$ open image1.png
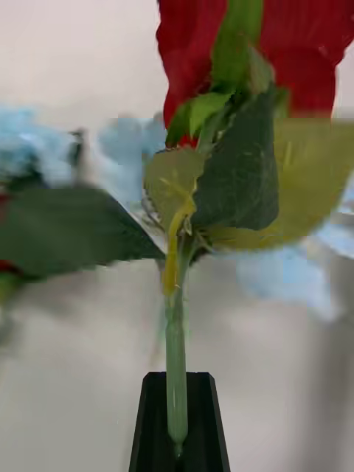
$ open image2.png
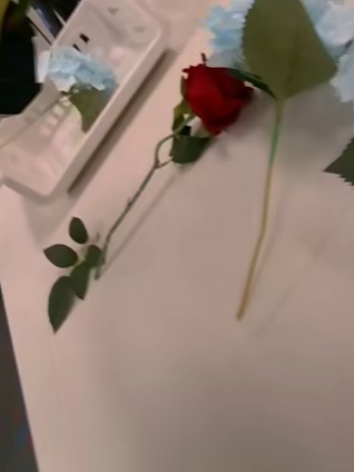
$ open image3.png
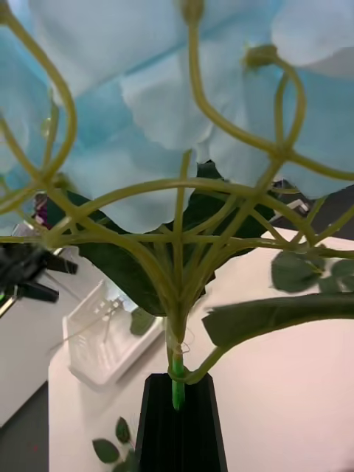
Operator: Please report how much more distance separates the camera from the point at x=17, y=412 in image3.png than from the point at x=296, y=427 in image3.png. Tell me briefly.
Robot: Approximately 2341 millimetres.
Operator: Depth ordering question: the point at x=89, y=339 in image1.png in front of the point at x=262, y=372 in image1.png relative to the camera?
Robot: No.
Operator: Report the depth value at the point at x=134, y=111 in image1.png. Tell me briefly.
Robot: Close to 288 millimetres.
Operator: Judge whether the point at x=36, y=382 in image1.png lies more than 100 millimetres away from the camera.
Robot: Yes.
